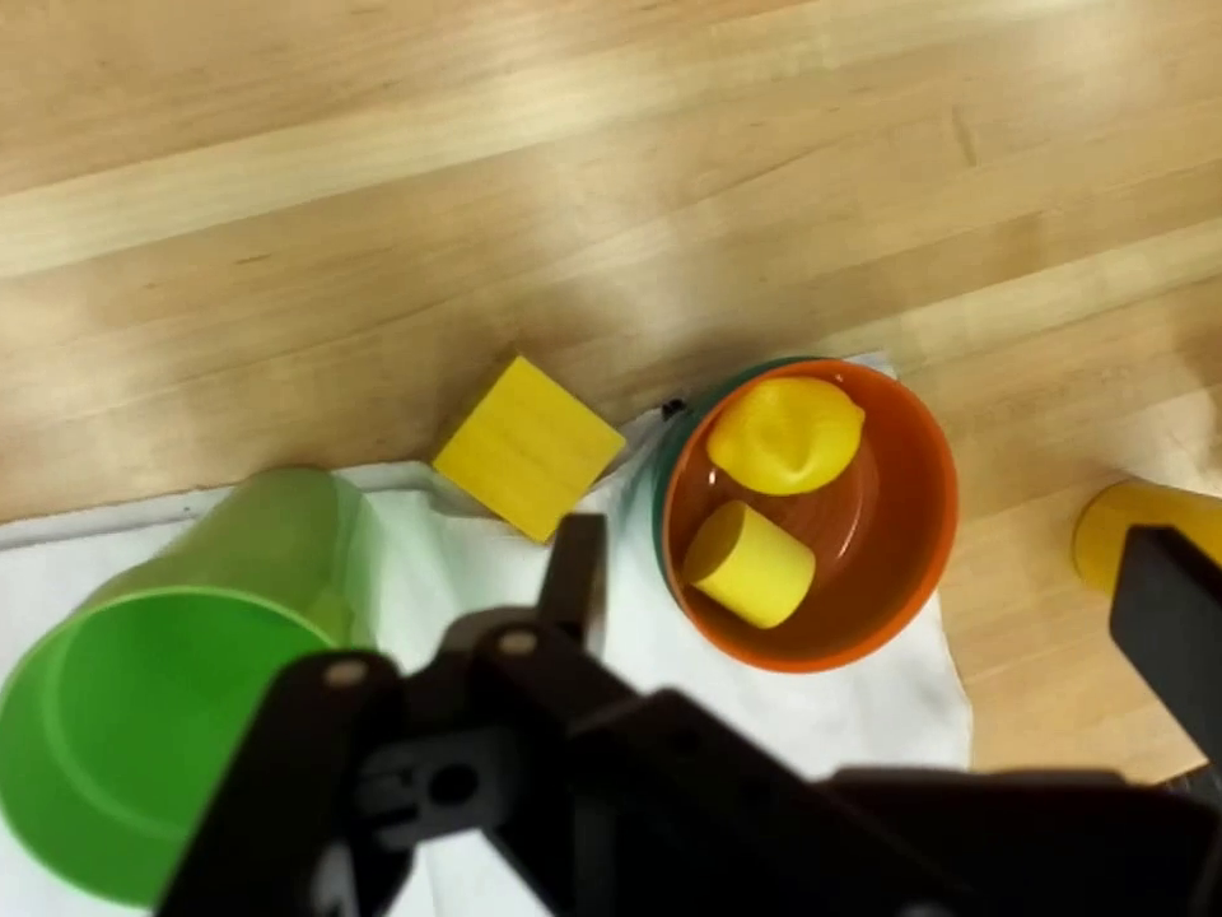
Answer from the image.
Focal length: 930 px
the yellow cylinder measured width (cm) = 5.0
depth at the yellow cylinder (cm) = 36.0
